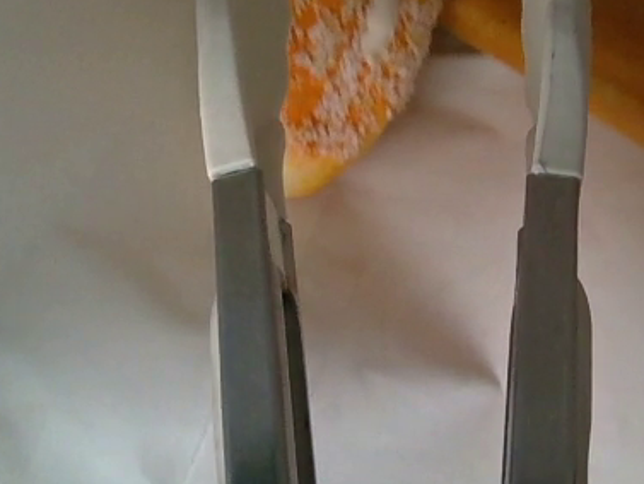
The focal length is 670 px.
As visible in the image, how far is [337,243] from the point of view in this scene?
250mm

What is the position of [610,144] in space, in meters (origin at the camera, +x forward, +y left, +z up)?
(0.219, -0.097, 0.033)

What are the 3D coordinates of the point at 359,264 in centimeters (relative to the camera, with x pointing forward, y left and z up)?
(24.6, -1.4, -0.8)

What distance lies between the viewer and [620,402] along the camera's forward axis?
0.665 feet

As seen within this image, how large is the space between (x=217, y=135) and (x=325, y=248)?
15.7 centimetres

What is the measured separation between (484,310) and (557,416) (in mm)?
159

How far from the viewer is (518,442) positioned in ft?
0.250

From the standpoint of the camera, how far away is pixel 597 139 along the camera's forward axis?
0.222 meters

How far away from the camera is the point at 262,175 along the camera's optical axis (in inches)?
3.71

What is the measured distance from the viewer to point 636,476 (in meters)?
0.196

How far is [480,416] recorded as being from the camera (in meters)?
0.233

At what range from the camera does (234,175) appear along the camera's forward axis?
94 mm

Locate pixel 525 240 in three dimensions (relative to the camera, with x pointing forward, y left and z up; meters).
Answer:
(0.085, -0.027, 0.000)

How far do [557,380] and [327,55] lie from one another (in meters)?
0.111

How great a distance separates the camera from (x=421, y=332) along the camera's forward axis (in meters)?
0.242
